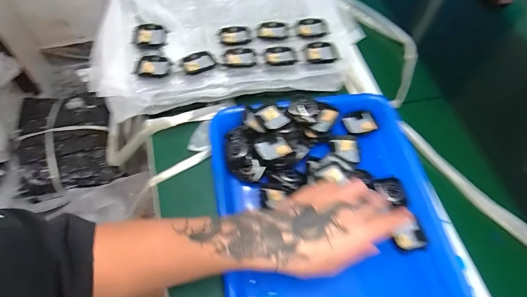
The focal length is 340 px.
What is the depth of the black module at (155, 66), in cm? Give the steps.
Opposite edges: (137, 64), (171, 68)
Actual size ≈ 4.6 cm
Size in pixels = √((171 − 137)² + (68 − 64)²) = 34 px
Depth = focal length × actual size / size in pixels = 340 × 4.6 / 34 = 46.0 cm
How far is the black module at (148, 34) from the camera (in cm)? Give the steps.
Opposite edges: (133, 36), (167, 36)
Actual size ≈ 4.8 cm
Size in pixels = 167 − 133 = 34 px
Depth = focal length × actual size / size in pixels = 340 × 4.8 / 34 = 48.0 cm
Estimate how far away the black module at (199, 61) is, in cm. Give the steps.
Opposite edges: (183, 68), (214, 58)
Actual size ≈ 4.5 cm
Size in pixels = √((214 − 183)² + (68 − 58)²) = 33 px
Depth = focal length × actual size / size in pixels = 340 × 4.5 / 33 = 46.4 cm
